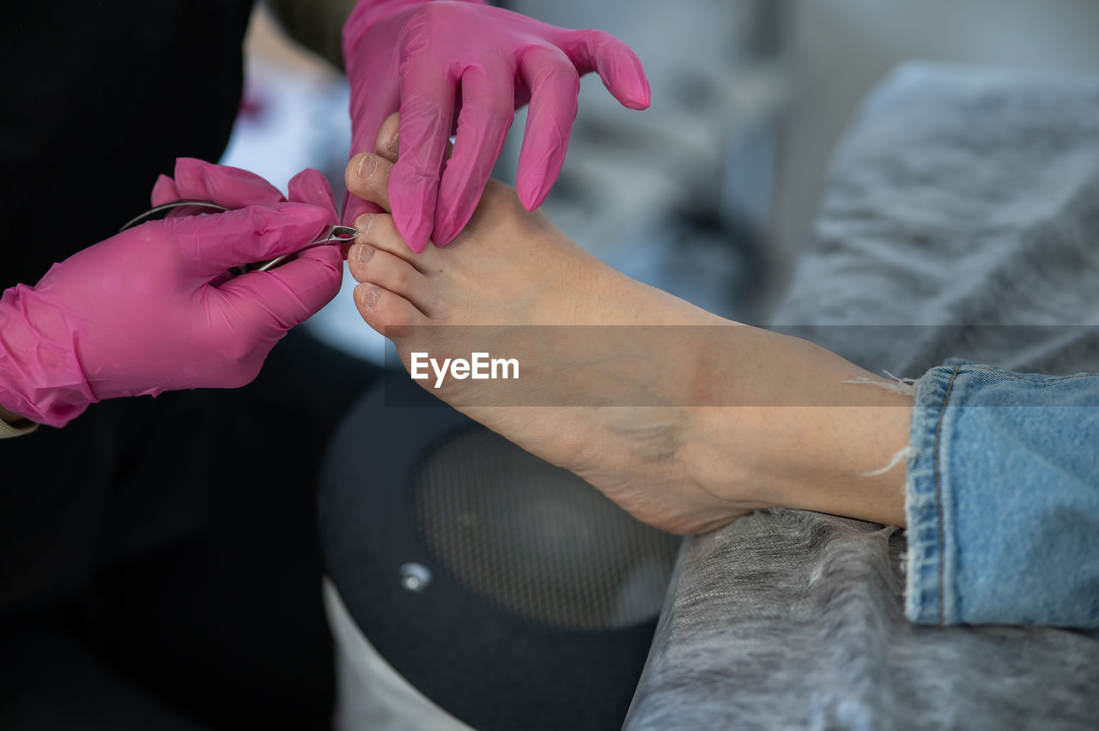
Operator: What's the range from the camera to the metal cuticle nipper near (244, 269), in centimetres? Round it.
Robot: 53 cm
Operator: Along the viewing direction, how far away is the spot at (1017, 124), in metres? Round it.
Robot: 0.77 m
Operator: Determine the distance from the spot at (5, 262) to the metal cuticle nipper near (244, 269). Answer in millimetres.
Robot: 115 mm
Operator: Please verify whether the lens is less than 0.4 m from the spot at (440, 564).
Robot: no
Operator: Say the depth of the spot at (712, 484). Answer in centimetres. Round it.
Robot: 53 cm
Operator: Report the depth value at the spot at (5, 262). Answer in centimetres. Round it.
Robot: 55 cm
